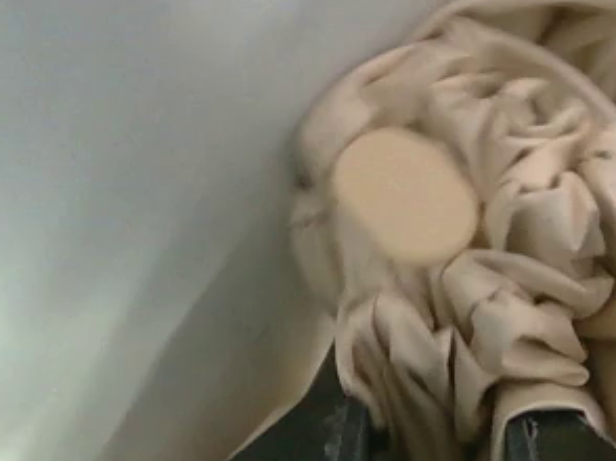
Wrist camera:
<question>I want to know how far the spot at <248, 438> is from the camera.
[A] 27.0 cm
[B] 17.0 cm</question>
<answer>[B] 17.0 cm</answer>
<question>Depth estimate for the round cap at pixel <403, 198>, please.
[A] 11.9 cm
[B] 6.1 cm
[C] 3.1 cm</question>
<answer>[A] 11.9 cm</answer>
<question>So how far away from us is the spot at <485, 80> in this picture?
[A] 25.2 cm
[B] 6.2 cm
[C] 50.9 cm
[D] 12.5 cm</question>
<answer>[D] 12.5 cm</answer>
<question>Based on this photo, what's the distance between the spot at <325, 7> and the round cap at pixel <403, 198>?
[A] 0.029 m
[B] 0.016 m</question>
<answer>[A] 0.029 m</answer>
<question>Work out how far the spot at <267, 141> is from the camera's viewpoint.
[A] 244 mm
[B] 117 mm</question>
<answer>[B] 117 mm</answer>
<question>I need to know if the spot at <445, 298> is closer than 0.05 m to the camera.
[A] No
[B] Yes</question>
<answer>[A] No</answer>
